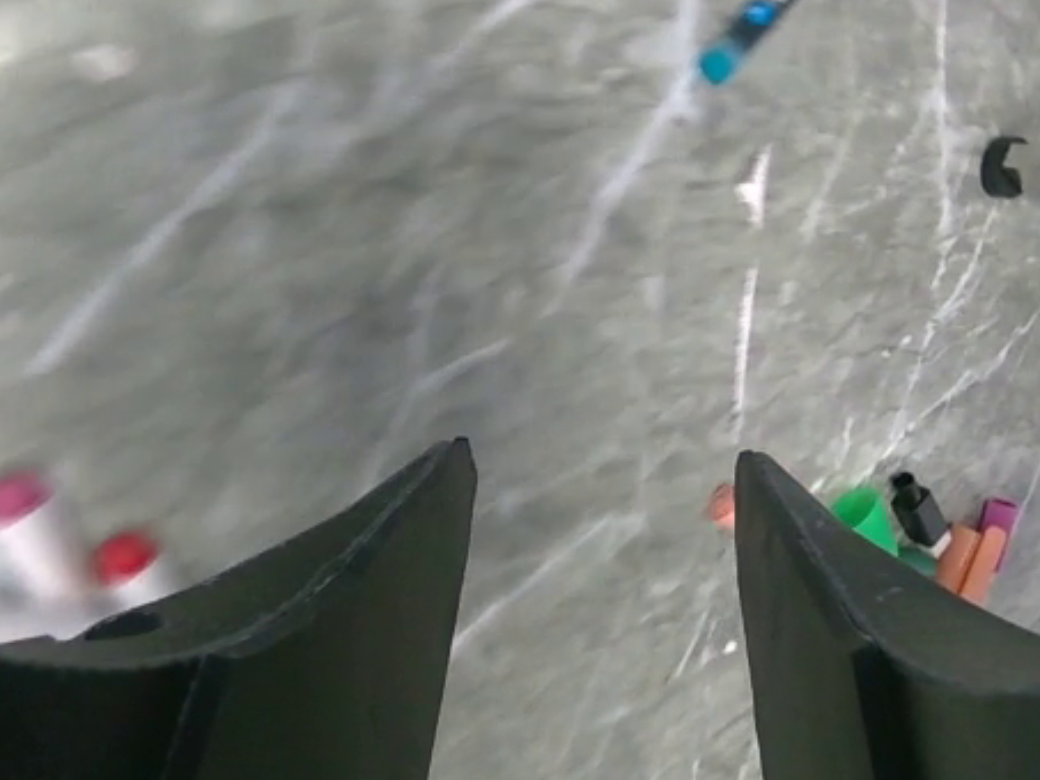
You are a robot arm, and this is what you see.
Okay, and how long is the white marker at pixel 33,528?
3.0 cm.
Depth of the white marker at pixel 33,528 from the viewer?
18.7 cm.
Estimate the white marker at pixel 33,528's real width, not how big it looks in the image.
1.6 cm.
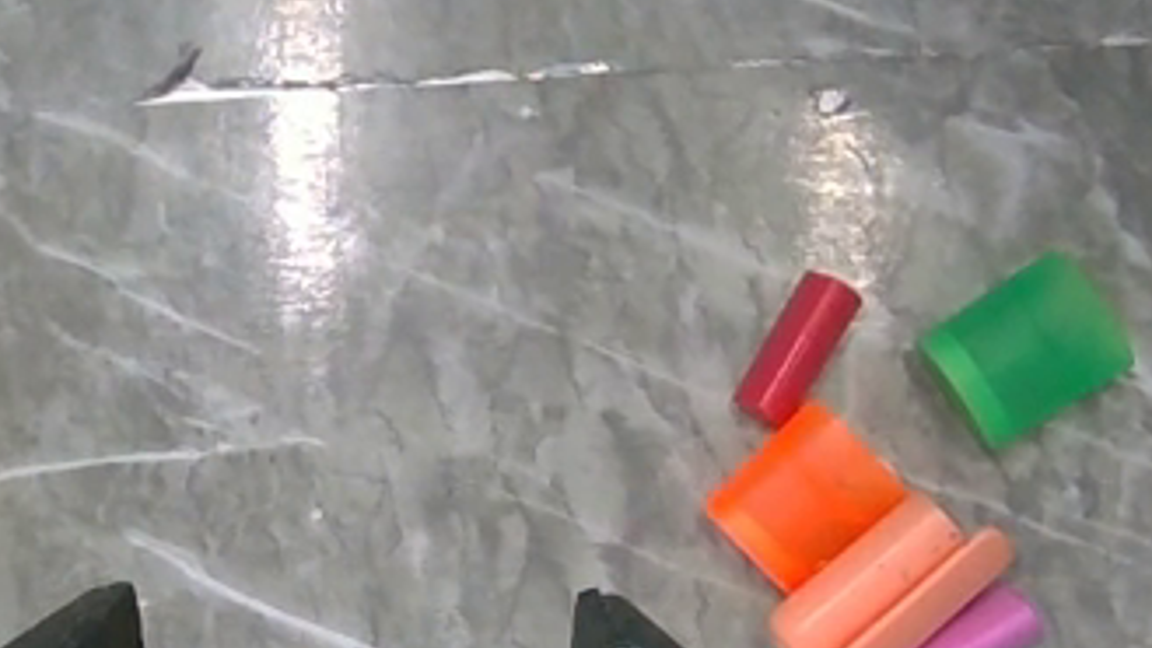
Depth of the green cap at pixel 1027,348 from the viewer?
25.8 cm.
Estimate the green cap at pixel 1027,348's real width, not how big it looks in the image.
3.3 cm.
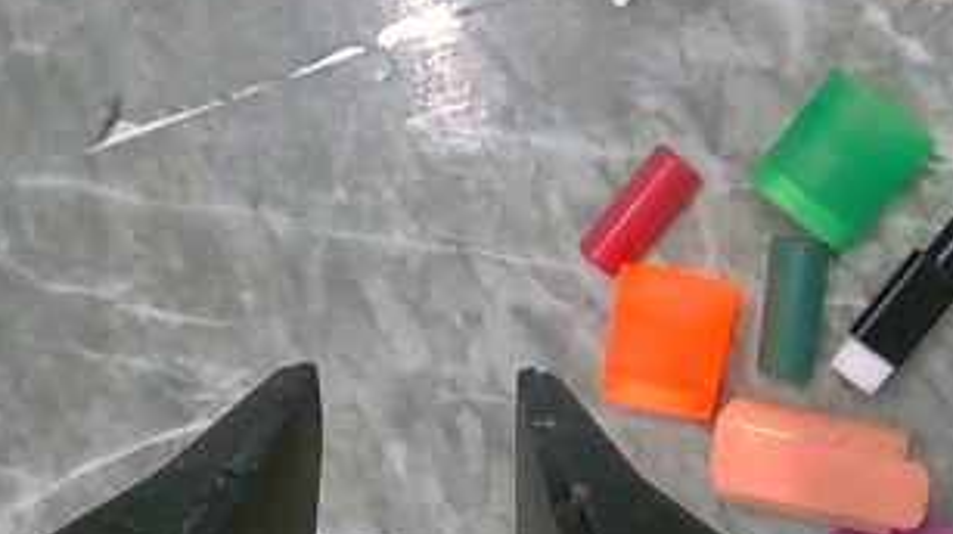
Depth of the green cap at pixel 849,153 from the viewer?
25.6 cm.
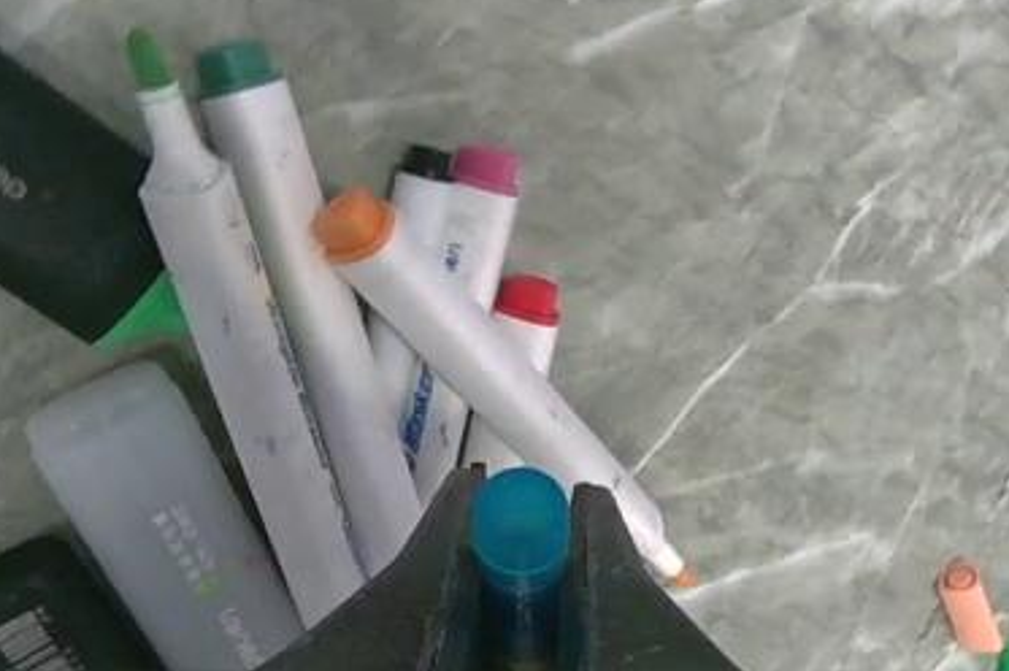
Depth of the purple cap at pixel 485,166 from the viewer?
18.3 cm.
